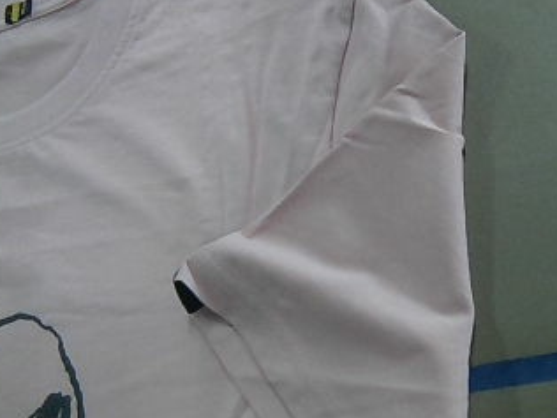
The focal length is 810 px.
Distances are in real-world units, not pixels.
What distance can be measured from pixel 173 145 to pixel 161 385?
0.358 feet

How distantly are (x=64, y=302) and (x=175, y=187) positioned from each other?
0.07 meters

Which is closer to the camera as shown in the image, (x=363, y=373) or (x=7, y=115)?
(x=363, y=373)

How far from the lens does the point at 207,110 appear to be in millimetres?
384

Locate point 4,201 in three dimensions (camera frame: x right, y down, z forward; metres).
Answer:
(-0.134, -0.003, 0.419)

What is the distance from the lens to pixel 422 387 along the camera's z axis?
29.5 cm

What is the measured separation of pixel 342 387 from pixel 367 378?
0.01 m

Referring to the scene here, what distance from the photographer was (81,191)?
40.1 centimetres

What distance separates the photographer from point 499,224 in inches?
12.38

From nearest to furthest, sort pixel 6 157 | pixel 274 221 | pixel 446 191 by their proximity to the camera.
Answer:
1. pixel 446 191
2. pixel 274 221
3. pixel 6 157

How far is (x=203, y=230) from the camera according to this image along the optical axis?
1.205 ft

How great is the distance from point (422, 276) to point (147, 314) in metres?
0.13

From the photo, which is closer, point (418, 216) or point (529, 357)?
point (529, 357)

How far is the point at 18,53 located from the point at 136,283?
151mm

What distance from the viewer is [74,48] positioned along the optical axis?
0.43 metres

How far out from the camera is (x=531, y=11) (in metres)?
0.33

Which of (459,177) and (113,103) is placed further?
(113,103)

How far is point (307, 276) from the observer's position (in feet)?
1.07

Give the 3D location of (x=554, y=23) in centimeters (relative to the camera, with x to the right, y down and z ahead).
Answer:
(11.4, -7.7, 32.7)

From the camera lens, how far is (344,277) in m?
0.32

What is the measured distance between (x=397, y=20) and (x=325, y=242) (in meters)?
0.10

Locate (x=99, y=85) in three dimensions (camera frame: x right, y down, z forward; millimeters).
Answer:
(-87, -61, 415)

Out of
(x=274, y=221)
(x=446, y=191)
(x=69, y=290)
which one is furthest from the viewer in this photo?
(x=69, y=290)
